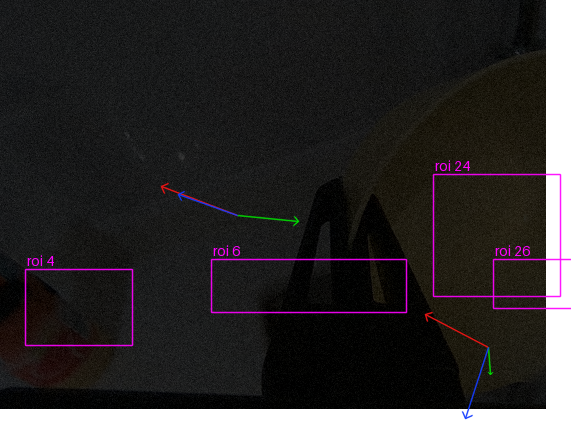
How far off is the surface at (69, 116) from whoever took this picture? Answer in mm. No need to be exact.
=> 365 millimetres.
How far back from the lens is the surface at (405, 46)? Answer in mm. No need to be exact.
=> 347 millimetres.
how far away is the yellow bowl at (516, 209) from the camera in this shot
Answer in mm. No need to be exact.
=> 174 millimetres.
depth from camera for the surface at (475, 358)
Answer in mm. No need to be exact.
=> 156 millimetres.
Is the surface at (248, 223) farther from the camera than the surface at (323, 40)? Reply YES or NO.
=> YES.
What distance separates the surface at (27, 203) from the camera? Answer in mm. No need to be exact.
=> 414 millimetres.
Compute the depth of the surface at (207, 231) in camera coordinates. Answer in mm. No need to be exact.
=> 419 millimetres.
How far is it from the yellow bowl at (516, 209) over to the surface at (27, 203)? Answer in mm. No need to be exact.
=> 449 millimetres.
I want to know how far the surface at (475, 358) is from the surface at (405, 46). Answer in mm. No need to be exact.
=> 294 millimetres.
